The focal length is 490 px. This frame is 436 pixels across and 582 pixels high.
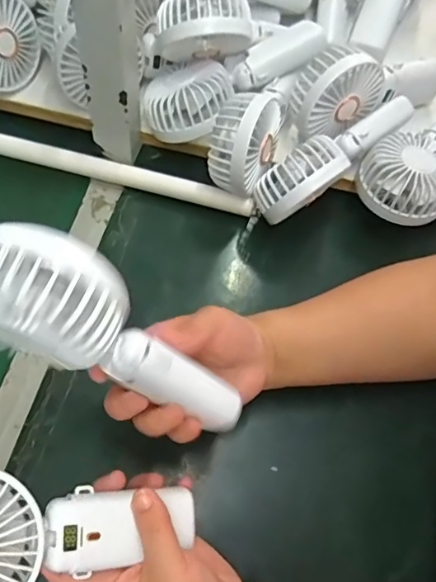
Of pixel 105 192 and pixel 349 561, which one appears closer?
pixel 349 561

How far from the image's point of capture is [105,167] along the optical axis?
49.4 cm

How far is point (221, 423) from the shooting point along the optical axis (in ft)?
1.030

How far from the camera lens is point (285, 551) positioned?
1.201ft

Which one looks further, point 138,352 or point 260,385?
point 260,385

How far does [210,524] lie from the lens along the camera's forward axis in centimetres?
36.7

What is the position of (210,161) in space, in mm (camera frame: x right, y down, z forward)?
(-9, -116, 455)

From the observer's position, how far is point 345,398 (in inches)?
17.11

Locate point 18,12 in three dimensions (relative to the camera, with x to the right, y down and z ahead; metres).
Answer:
(-0.197, -0.269, 0.488)

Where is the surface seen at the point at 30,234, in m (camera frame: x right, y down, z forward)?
(-0.091, -0.026, 0.233)

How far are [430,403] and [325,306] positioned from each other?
14.6 cm

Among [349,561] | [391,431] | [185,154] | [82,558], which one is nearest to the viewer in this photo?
[82,558]

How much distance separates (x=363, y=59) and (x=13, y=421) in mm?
439

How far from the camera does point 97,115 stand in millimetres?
463

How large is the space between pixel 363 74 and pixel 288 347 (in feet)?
0.878

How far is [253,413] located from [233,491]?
67 millimetres

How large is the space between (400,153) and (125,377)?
338mm

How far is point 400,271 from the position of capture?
41.4 centimetres

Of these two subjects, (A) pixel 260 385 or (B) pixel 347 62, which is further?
(B) pixel 347 62

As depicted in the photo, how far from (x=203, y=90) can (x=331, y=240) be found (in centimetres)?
19.7

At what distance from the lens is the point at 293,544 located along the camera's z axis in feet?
1.206

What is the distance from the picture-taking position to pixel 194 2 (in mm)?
440

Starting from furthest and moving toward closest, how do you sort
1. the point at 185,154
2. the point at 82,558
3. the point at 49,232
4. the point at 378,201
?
1. the point at 185,154
2. the point at 378,201
3. the point at 82,558
4. the point at 49,232
